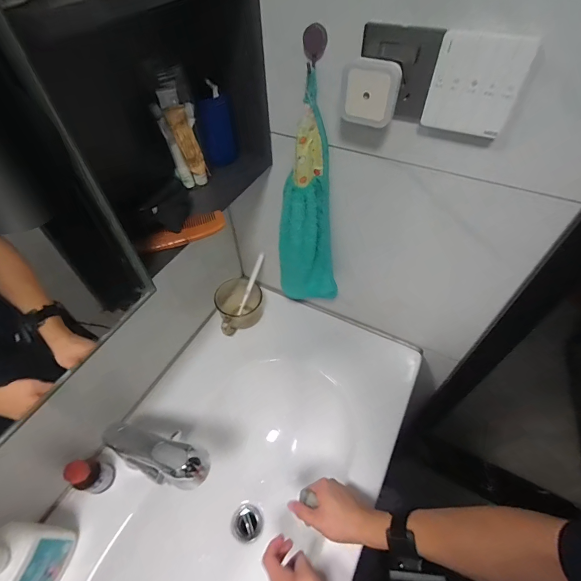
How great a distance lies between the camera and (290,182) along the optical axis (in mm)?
529

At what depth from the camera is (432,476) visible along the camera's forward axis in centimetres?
139.1

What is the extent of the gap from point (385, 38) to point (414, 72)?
1.89 inches

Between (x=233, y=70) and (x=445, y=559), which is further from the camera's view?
(x=233, y=70)

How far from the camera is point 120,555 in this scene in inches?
22.36

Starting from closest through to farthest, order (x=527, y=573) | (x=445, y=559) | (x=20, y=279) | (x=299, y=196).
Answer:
(x=527, y=573)
(x=445, y=559)
(x=299, y=196)
(x=20, y=279)

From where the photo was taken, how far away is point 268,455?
2.376ft

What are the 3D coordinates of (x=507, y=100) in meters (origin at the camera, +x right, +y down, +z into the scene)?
(0.223, -0.195, 0.339)

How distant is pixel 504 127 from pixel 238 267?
2.045ft

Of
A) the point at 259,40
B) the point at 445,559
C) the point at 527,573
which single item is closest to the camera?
the point at 527,573

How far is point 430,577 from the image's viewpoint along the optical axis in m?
0.404

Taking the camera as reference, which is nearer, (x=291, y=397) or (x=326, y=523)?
(x=326, y=523)

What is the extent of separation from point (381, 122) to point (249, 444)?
0.664m

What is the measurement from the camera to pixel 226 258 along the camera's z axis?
83.9cm

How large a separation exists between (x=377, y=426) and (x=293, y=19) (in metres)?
0.759

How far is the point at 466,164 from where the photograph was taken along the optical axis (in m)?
0.413

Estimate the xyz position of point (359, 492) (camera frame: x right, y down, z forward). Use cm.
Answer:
(11.7, 34.5, 56.6)

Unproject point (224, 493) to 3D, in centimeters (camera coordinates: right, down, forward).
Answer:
(-13.7, 42.4, 69.0)

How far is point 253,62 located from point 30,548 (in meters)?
0.721

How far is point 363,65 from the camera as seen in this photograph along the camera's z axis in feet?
1.178

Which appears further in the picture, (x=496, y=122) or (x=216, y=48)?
(x=216, y=48)

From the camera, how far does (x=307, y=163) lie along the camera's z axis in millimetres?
491

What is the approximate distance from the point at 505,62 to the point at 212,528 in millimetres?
855
